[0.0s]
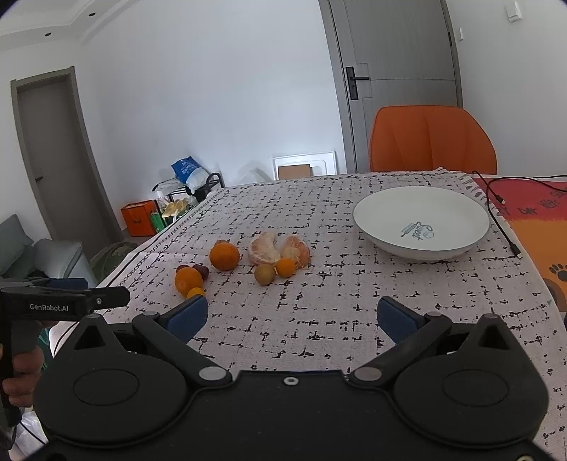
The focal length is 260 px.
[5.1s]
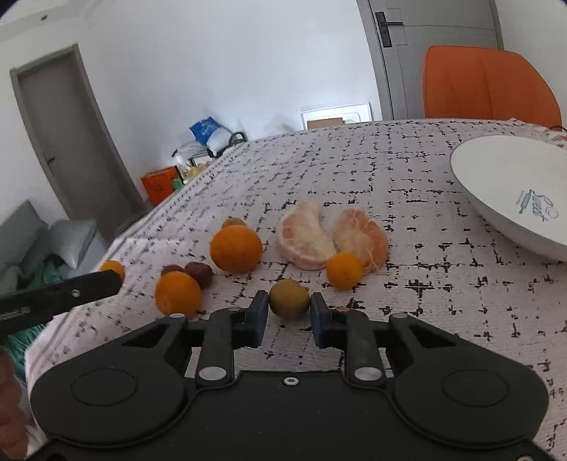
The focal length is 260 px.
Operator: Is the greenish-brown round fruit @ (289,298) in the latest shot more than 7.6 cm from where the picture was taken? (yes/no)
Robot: yes
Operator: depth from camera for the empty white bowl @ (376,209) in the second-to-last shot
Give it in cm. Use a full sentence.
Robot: Along the camera's viewing axis, the empty white bowl @ (376,209) in the second-to-last shot is 40.7 cm out.
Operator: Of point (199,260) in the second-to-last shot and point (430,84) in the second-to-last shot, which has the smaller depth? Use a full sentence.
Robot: Of point (199,260) in the second-to-last shot and point (430,84) in the second-to-last shot, the one in front from the camera's view is point (199,260) in the second-to-last shot.
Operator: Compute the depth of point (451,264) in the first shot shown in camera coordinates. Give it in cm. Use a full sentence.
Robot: The range from the camera to point (451,264) in the first shot shown is 29.1 cm.
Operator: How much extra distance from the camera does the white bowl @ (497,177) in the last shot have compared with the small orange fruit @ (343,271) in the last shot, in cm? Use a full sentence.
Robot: The depth of the white bowl @ (497,177) in the last shot exceeds that of the small orange fruit @ (343,271) in the last shot by 3.8 cm.
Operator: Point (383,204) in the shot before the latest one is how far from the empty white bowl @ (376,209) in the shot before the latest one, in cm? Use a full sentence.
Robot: The distance separating the empty white bowl @ (376,209) in the shot before the latest one and point (383,204) in the shot before the latest one is roughly 2.2 cm.
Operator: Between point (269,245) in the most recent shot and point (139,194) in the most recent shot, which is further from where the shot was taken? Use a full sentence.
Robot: Of point (139,194) in the most recent shot and point (269,245) in the most recent shot, the camera is farther from point (139,194) in the most recent shot.
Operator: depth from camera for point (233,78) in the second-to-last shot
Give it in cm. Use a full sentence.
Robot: By my estimate, point (233,78) in the second-to-last shot is 167.7 cm from the camera.
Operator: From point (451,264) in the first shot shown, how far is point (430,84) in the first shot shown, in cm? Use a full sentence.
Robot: In the real scene, point (451,264) in the first shot shown and point (430,84) in the first shot shown are separated by 166.9 cm, point to point.
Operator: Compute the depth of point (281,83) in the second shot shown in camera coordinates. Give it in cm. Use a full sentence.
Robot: Looking through the camera, point (281,83) in the second shot shown is about 156.9 cm away.
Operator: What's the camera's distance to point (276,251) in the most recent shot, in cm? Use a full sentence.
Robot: Relative to the camera, point (276,251) in the most recent shot sits at a depth of 23.2 cm.
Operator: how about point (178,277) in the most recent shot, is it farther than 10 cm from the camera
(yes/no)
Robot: yes
